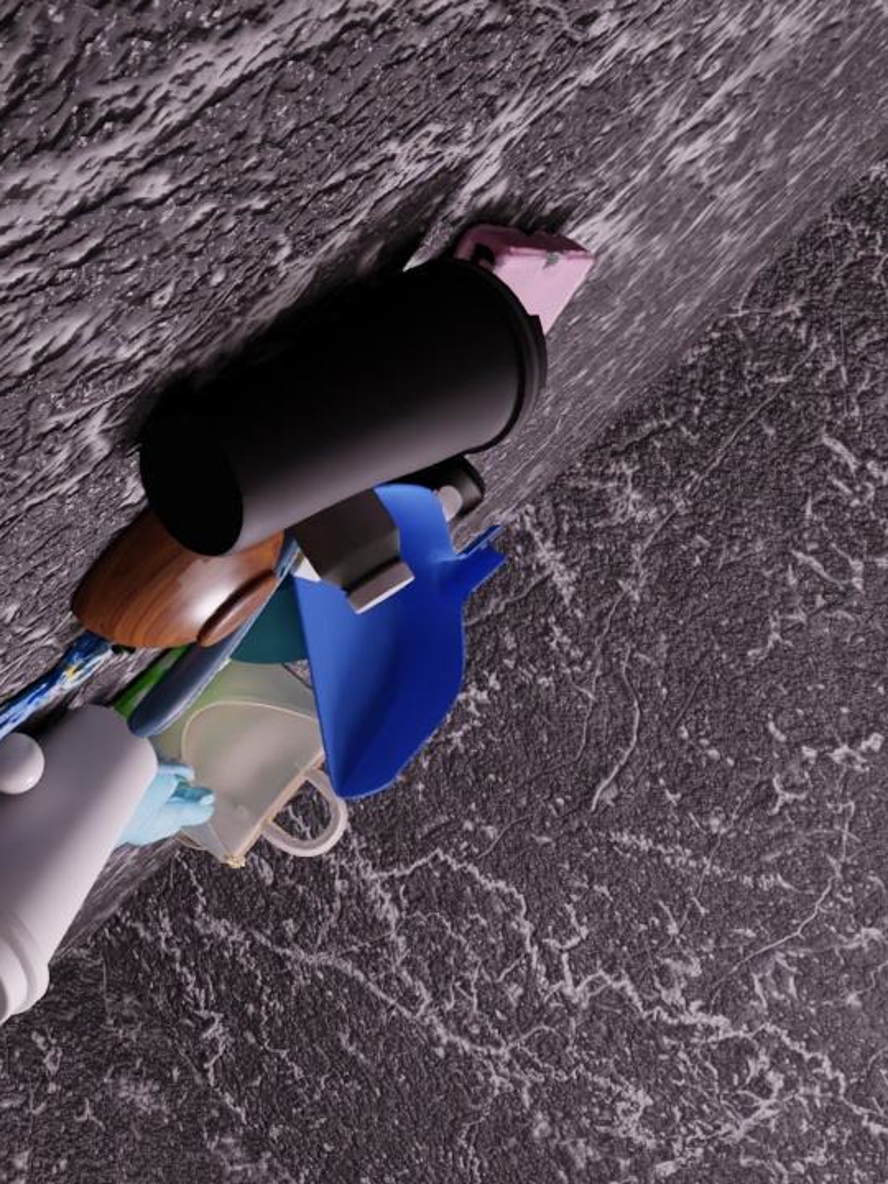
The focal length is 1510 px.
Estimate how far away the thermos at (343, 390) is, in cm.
75.6
